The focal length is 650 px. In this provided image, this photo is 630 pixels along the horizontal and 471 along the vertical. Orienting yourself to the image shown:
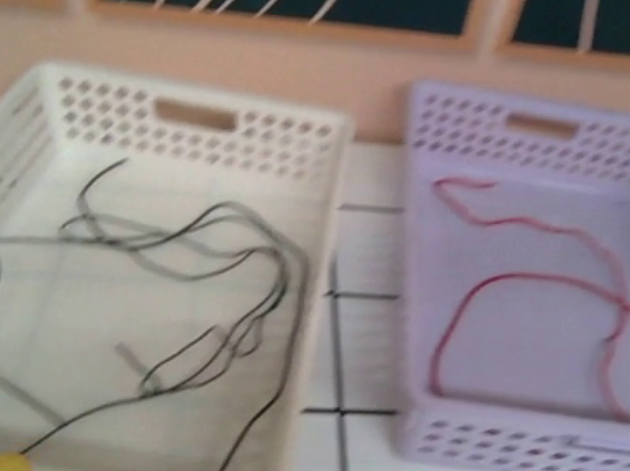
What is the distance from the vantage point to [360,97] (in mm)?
605

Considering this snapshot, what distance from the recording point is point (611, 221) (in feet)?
1.896

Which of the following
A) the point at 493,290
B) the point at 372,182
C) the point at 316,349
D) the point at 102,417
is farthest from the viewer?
the point at 372,182

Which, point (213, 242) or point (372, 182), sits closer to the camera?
point (213, 242)

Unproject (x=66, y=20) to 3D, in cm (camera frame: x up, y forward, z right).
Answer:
(17.8, 54.9, -20.6)

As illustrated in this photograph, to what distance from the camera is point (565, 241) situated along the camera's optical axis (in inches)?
21.64

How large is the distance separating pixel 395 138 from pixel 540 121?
138mm

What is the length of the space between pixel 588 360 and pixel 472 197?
0.604 ft

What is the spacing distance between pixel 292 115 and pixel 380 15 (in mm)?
125

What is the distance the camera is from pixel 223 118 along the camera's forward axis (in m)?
0.528

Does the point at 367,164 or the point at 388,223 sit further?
the point at 367,164

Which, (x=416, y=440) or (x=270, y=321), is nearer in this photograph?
(x=416, y=440)

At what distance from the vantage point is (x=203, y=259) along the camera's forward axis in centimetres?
48.8

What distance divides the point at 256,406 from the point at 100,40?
13.65 inches

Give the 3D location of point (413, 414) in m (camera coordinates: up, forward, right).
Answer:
(-0.096, 0.342, 0.053)

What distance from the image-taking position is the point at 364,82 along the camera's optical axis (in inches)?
23.39

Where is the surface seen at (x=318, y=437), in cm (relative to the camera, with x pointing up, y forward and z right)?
(-12.4, 39.3, 0.2)

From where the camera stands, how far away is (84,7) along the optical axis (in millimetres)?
542

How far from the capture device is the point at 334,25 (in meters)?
0.558

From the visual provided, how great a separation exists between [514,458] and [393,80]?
35.7 centimetres

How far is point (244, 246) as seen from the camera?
19.79 inches

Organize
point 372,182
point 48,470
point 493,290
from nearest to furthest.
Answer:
point 48,470 < point 493,290 < point 372,182

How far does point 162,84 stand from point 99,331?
0.658 feet
